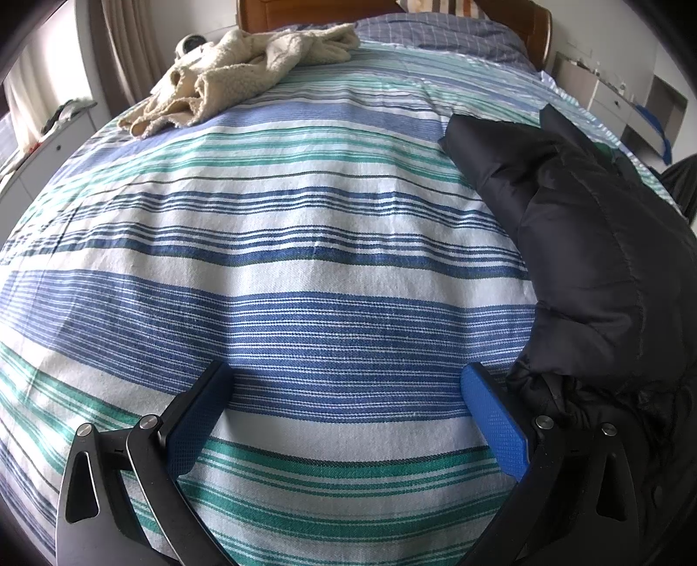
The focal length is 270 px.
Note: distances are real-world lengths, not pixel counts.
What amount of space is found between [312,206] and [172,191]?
0.280 feet

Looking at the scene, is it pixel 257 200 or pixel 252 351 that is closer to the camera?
pixel 252 351

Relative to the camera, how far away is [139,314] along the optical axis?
3.53 inches

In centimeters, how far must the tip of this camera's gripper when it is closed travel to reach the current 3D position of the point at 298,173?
9.9

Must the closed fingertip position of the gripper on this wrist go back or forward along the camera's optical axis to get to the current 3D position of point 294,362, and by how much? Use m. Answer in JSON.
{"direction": "back", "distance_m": 0.039}

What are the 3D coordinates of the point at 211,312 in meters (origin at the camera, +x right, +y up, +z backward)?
(-0.054, -0.009, -0.099)

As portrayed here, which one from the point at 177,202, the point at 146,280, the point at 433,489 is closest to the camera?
the point at 433,489

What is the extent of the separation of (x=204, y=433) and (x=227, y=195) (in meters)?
0.110

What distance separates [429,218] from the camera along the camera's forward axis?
0.403 ft

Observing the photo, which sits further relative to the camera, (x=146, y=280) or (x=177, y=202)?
(x=177, y=202)

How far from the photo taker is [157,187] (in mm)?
127

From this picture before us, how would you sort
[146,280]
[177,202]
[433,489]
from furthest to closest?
[177,202] > [146,280] > [433,489]

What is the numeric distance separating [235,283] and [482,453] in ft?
0.396

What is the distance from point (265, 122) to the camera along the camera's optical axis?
0.171 m

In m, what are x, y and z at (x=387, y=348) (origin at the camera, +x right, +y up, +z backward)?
(0.015, -0.021, -0.095)

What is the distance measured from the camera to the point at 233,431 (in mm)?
84

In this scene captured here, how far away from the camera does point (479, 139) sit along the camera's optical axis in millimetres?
130

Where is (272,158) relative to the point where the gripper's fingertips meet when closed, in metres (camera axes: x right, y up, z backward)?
(-0.042, 0.110, -0.009)

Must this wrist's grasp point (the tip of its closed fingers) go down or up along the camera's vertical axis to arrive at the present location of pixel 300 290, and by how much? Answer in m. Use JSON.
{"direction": "up", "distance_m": 0.034}

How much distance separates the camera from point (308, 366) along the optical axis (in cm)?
9.1

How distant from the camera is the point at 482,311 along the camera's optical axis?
107 mm

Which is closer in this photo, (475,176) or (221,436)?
(221,436)

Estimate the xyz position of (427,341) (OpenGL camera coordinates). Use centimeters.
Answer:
(3.1, -2.0, -9.8)

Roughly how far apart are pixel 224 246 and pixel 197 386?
2.39 inches

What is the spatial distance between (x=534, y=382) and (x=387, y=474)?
0.065 meters

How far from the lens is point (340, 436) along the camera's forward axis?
0.276ft

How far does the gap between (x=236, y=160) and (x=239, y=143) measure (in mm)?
24
